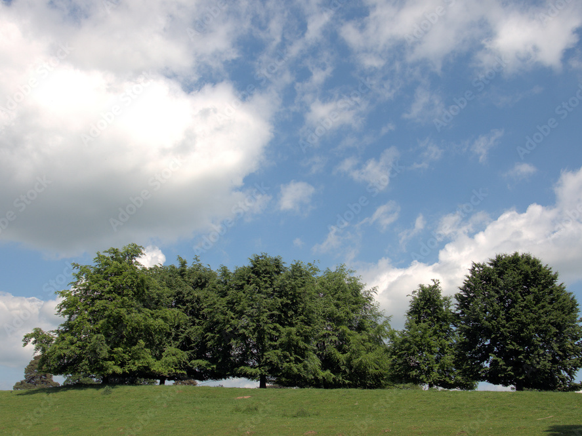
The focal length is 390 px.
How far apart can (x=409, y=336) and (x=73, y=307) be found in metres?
38.6

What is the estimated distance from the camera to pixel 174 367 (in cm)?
4336

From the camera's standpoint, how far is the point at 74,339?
36.6m

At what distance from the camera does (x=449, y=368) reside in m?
47.0

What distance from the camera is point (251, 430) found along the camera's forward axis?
73.6 ft

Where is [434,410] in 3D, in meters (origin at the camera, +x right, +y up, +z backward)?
(9.81, -13.22, -26.46)

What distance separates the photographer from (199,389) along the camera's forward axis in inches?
1433

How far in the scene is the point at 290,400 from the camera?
1252 inches

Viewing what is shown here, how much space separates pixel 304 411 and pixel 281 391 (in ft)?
25.4

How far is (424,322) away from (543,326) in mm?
13836

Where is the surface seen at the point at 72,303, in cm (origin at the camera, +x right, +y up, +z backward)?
(-2152, -846, -3816)

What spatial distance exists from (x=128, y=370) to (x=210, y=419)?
17330 millimetres

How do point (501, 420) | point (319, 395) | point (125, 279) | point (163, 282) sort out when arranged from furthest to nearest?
point (163, 282) → point (125, 279) → point (319, 395) → point (501, 420)

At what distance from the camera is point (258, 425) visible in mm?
23793

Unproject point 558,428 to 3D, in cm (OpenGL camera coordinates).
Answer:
(1343, -1060, -1943)

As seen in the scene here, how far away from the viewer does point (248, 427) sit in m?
23.4

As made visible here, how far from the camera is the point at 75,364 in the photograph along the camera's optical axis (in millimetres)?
37460

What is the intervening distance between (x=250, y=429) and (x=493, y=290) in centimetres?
3500

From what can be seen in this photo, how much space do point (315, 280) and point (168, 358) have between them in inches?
804

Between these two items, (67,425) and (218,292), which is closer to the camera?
(67,425)

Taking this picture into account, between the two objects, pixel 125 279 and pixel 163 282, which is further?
pixel 163 282

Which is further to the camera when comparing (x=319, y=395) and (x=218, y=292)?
(x=218, y=292)

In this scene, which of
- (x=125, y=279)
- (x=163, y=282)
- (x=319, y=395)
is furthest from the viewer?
(x=163, y=282)
